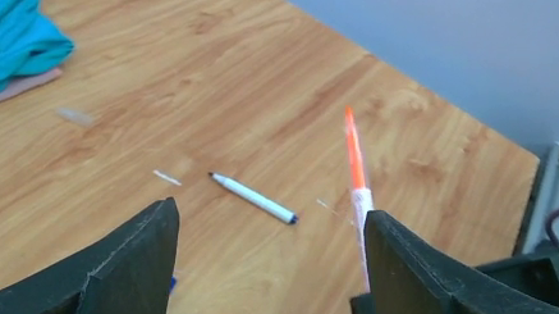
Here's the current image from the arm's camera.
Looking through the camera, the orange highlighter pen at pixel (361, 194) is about 23.6 centimeters away.
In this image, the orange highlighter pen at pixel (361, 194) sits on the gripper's right.
